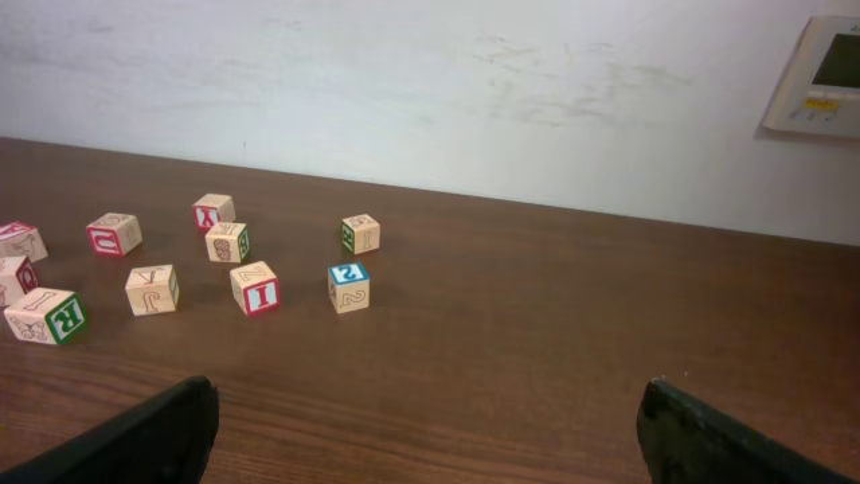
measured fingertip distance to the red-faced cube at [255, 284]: 12 in.
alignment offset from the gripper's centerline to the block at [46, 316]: Left by 11 in, down by 4 in.
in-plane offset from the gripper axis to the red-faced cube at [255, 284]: Left by 6 in, down by 4 in.
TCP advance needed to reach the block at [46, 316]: 7 in.
